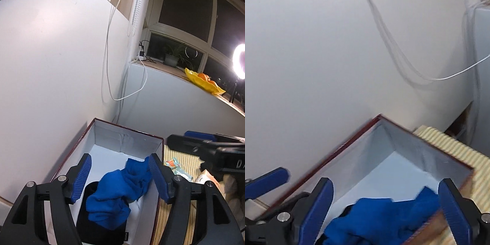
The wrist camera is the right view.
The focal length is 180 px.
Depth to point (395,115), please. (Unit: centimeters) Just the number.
35.8
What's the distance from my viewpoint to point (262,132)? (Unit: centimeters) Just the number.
22.3
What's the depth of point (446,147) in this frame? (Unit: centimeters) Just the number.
32.6
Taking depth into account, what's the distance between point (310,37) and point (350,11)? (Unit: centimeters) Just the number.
6.8
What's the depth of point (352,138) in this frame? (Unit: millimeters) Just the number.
298
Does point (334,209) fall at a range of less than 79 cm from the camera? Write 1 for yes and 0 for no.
1
